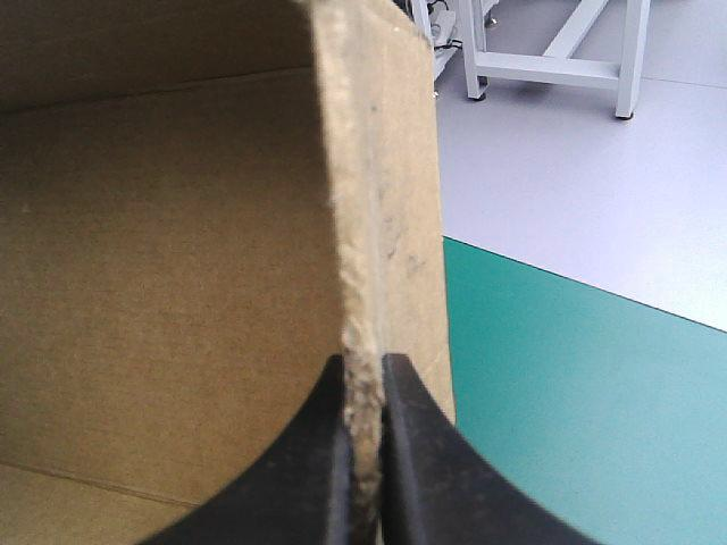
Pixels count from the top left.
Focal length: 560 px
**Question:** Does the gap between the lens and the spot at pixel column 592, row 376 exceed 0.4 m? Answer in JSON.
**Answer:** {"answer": true}

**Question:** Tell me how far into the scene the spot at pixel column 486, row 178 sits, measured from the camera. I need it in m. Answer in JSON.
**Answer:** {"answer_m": 2.26}

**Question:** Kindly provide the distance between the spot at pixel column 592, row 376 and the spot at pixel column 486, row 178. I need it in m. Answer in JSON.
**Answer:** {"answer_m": 1.79}

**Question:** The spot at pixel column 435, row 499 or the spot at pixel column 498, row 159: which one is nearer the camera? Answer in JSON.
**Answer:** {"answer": "spot at pixel column 435, row 499"}

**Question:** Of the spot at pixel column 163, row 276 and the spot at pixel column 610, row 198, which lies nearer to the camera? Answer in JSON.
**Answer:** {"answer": "spot at pixel column 163, row 276"}

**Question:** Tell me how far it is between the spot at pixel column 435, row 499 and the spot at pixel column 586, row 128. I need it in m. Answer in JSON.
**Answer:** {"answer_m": 2.49}

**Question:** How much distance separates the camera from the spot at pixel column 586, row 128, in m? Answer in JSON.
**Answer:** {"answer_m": 2.33}

